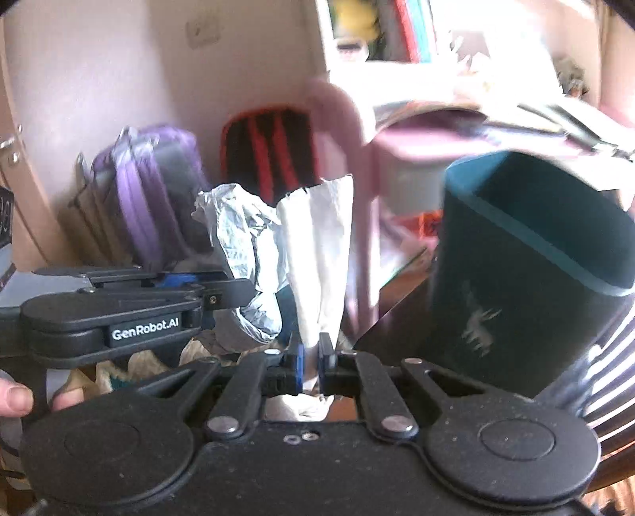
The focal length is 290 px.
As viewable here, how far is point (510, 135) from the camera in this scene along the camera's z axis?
333mm

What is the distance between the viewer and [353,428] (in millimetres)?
57

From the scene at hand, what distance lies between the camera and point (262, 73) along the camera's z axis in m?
0.68

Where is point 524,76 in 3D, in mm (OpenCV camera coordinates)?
(637, -578, 563)

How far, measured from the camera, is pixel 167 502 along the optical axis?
0.109 feet

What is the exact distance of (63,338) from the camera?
0.08 m

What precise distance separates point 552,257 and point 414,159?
0.21m

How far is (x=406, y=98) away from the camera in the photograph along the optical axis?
1.470 ft

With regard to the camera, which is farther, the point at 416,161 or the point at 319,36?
the point at 319,36

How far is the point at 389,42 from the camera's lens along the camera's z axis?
0.51m

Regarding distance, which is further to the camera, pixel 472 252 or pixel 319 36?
pixel 319 36

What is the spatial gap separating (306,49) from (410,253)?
68.1 cm

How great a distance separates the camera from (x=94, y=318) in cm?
8.8

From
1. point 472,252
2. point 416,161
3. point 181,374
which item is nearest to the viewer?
point 181,374

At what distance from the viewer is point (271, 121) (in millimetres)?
721

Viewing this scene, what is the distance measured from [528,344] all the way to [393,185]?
244 mm

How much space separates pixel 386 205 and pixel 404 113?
0.13 m

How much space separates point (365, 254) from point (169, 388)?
451mm

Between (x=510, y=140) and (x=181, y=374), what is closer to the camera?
(x=181, y=374)

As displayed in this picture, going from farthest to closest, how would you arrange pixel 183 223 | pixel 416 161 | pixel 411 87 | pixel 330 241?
1. pixel 183 223
2. pixel 411 87
3. pixel 416 161
4. pixel 330 241

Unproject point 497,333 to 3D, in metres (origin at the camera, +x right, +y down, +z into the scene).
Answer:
(0.174, 0.060, 0.232)

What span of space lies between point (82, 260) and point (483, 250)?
1207 mm

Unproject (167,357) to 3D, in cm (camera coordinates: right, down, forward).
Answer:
(-31.9, 19.6, 58.5)
